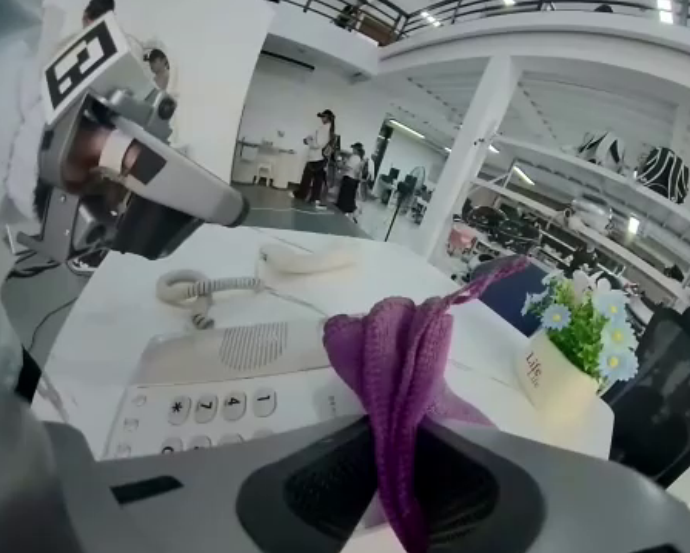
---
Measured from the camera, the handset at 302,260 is thirty-eight centimetres away.
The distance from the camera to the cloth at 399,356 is nine centimetres.
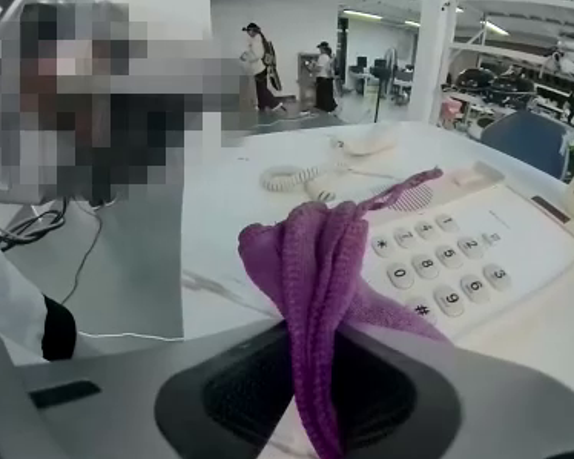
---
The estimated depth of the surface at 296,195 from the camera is twenty-nine centimetres.
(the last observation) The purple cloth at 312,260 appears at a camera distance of ten centimetres.
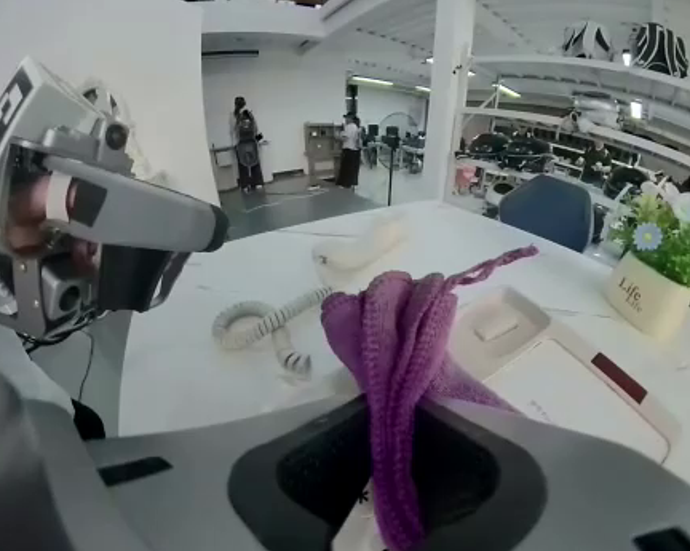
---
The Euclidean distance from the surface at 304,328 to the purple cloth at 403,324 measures sixteen centimetres.
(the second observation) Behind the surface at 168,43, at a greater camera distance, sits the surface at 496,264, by three centimetres.
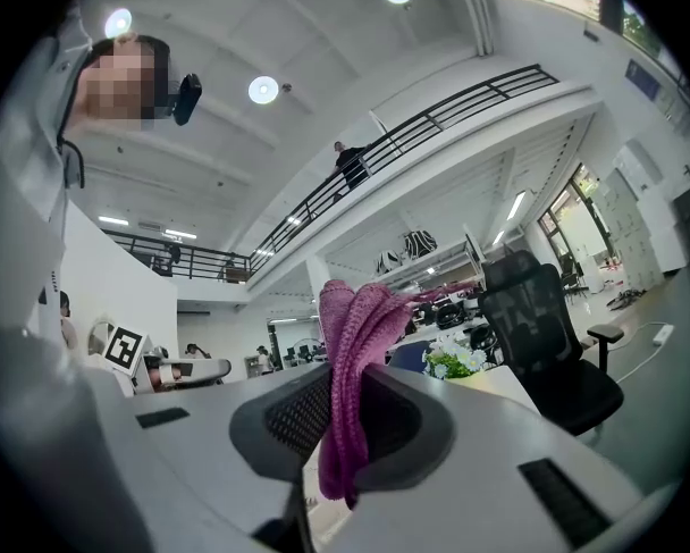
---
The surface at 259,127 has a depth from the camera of three hundred forty-four centimetres.
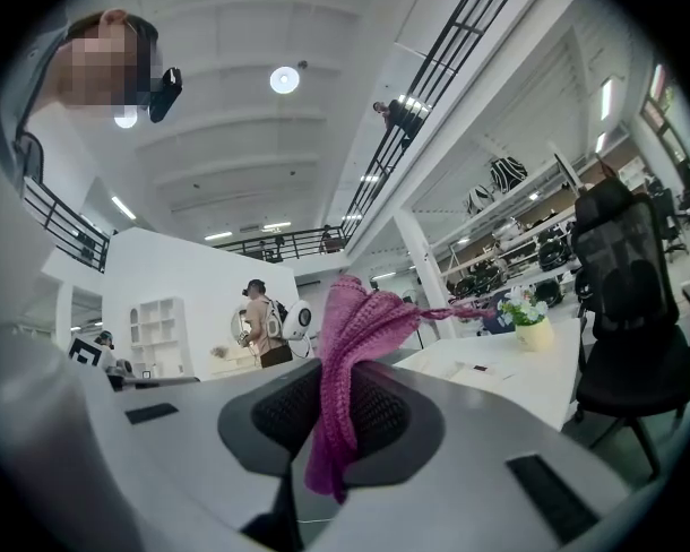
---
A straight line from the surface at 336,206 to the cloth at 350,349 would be seven hundred forty-one centimetres long.
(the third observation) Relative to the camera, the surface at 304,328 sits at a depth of twenty-four centimetres.
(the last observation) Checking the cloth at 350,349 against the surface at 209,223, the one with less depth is the cloth at 350,349.
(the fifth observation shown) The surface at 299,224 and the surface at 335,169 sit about three hundred sixty-three centimetres from each other.
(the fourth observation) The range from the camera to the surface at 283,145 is four hundred seven centimetres.
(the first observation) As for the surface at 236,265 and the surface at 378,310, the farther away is the surface at 236,265.
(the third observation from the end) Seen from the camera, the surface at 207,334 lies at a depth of twenty-four centimetres.
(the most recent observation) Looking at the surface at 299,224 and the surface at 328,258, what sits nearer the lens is the surface at 328,258.
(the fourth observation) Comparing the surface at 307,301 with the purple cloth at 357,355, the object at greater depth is the surface at 307,301.
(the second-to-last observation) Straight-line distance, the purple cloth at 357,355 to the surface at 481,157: two hundred fifty centimetres.
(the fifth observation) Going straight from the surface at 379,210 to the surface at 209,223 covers six hundred seventy-four centimetres.
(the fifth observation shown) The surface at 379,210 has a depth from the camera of three hundred nine centimetres.
